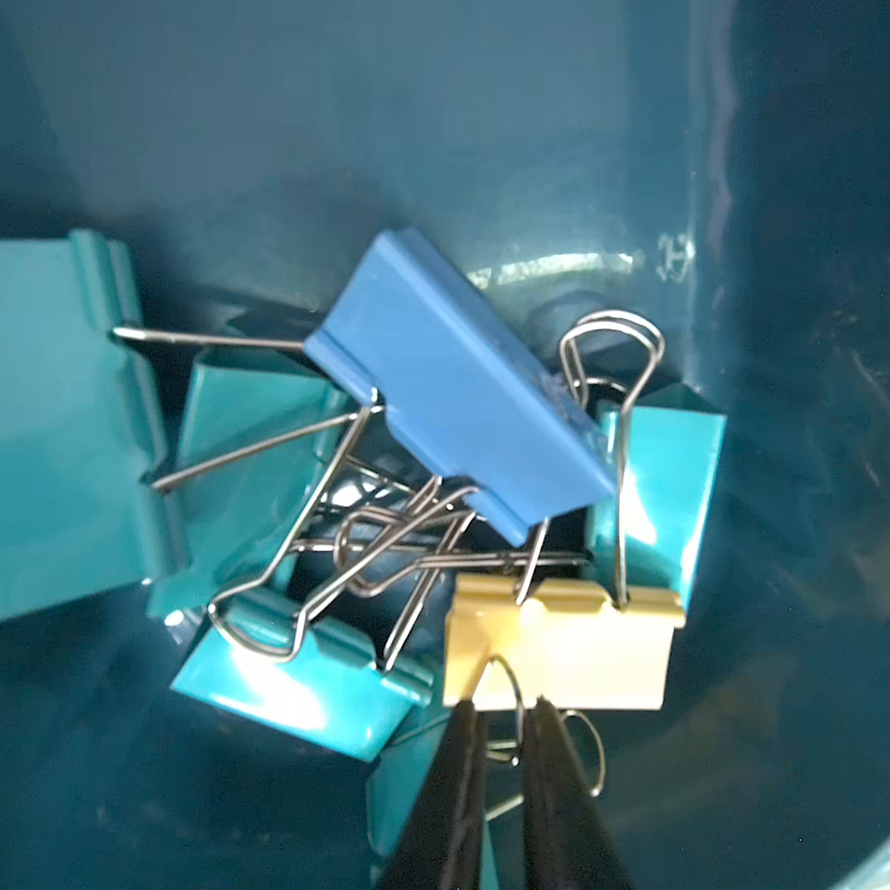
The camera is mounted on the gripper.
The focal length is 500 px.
**How much does the blue clip seen at (465, 385) measure along its longest side? (in millimeters) Roughly is fine. Reply in plain English.**
Measured end to end, the blue clip seen at (465, 385) is approximately 50 mm.

**To grasp the blue clip seen at (465, 385), what opening width is needed? (in millimeters) Roughly is fine. Reply in plain English.**
Side to side, the width of the blue clip seen at (465, 385) is about 26 mm.

**Which lies at a shorter distance from the camera: the blue clip seen at (465, 385) or the yellow binder clip seen at (564, 654)? Reply in plain English.**
Comparing the blue clip seen at (465, 385) with the yellow binder clip seen at (564, 654), the nearer to the camera is the blue clip.

